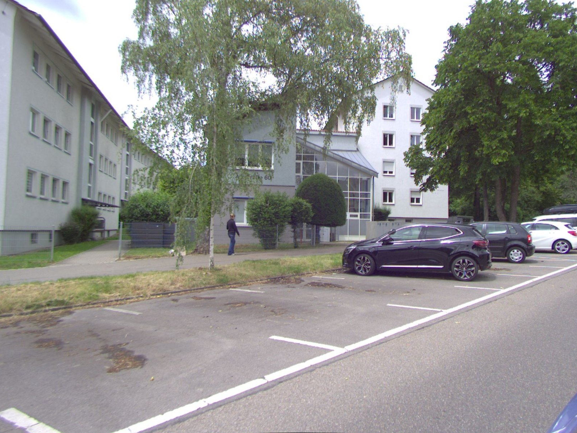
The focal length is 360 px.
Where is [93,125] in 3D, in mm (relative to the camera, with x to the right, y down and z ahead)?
(-12762, -5790, 24066)

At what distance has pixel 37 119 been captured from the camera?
656 inches

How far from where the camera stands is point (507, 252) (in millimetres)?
12478

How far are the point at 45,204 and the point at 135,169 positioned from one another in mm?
11475

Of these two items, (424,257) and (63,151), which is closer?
(424,257)

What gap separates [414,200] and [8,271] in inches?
1312

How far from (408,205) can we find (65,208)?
88.5 ft

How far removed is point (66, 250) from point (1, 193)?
3036 mm

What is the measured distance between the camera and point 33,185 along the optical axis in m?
16.6

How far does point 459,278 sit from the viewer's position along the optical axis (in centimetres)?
891

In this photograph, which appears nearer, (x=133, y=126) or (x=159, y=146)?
(x=133, y=126)

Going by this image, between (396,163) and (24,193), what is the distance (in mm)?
28143

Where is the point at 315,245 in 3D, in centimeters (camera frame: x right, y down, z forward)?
(143, 147, 1855)

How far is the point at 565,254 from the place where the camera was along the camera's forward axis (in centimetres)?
1433

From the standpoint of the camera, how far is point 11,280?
875cm

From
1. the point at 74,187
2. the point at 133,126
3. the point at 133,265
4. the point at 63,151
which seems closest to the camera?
the point at 133,126

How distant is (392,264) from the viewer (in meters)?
9.55

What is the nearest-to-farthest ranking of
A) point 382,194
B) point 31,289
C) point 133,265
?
point 31,289, point 133,265, point 382,194

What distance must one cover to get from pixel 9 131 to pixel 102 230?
1398cm

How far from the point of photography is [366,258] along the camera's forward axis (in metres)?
9.92

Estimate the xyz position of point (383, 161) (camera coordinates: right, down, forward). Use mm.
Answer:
(8985, -4983, 33302)

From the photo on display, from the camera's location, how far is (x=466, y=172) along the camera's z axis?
24.9m

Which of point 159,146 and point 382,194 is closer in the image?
point 159,146
